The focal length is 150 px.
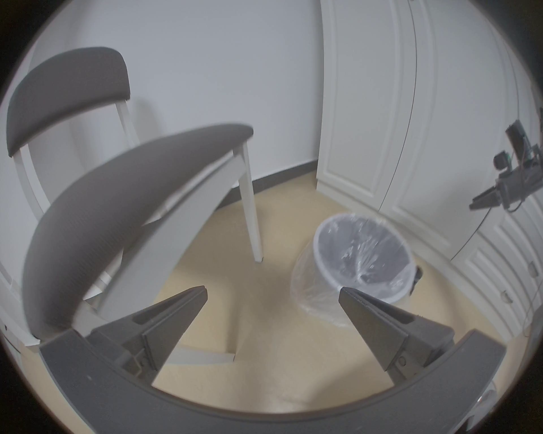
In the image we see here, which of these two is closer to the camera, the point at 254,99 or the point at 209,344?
the point at 209,344

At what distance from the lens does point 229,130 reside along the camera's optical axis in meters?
0.203

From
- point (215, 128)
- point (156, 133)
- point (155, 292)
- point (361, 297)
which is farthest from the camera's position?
point (156, 133)

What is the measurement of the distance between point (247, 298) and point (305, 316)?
0.603 ft

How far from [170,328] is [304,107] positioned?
1.027 m

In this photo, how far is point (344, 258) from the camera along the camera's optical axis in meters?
0.365

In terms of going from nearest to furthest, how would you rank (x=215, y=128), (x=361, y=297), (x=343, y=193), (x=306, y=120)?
1. (x=361, y=297)
2. (x=215, y=128)
3. (x=343, y=193)
4. (x=306, y=120)

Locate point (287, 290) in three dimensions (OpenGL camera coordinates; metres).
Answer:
(0.049, -0.237, -0.442)

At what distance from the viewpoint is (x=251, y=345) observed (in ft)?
1.034

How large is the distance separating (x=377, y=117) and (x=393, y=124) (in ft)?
0.223

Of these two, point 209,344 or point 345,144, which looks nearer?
point 209,344

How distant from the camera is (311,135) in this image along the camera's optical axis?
899 millimetres

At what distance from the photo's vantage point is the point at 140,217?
0.070 m

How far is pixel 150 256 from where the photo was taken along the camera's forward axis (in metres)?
0.088

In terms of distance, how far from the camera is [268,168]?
2.803 feet

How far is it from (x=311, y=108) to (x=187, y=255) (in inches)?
41.92

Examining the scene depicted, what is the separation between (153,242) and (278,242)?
530mm

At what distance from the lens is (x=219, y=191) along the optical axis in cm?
20.0

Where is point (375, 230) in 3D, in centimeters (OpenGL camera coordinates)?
(26.2, -3.4, -32.4)

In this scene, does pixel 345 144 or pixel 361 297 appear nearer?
pixel 361 297

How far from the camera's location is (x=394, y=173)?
46.0cm

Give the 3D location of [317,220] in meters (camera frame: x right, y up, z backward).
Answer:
(0.221, -0.016, -0.693)

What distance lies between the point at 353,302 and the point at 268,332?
0.392 metres
